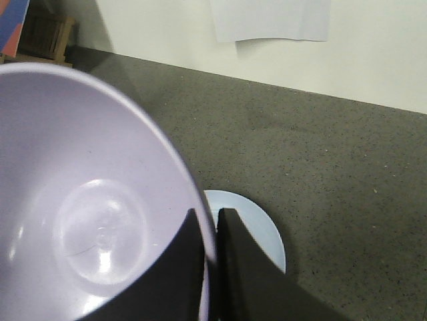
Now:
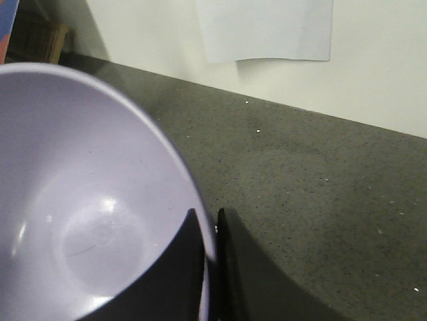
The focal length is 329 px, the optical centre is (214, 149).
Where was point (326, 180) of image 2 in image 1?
[326, 151]
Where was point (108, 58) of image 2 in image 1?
[112, 50]
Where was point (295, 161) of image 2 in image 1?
[297, 136]
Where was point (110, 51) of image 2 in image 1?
[114, 43]
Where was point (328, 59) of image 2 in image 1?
[326, 39]
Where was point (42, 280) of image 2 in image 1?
moved
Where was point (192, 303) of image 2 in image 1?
on the gripper
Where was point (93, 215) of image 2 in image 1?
moved
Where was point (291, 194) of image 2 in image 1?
[294, 165]
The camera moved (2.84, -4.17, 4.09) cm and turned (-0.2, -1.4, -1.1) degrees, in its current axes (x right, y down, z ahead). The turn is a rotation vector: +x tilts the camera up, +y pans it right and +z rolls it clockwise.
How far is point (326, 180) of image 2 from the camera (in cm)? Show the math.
Match in image 1: (326, 151)
Lens distortion: small
With the camera's turn undone = (326, 151) rotated by (0.2, 1.4, 1.1) degrees = (335, 152)
Parallax in y = 152 - 180 = -28 px
Pixels from centre = 152 - 149 = 3 px
Depth = (focal length * move down - pixels from centre * move ahead) / parallax = (329 * (-4.17) - 3 * 4.09) / (-28) = (-1371.93 - 12.27) / (-28) = -1384.2 / (-28) = 49.4 cm
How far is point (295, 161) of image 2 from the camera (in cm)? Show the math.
Match in image 1: (297, 136)
Lens distortion: small
With the camera's turn undone = (297, 136) rotated by (0.2, 1.4, 1.1) degrees = (306, 136)
Parallax in y = 136 - 161 = -25 px
Pixels from centre = 136 - 149 = -13 px
Depth = (focal length * move down - pixels from centre * move ahead) / parallax = (329 * (-4.17) - (-13) * 4.09) / (-25) = (-1371.93 - (-53.17)) / (-25) = -1318.76 / (-25) = 52.8 cm
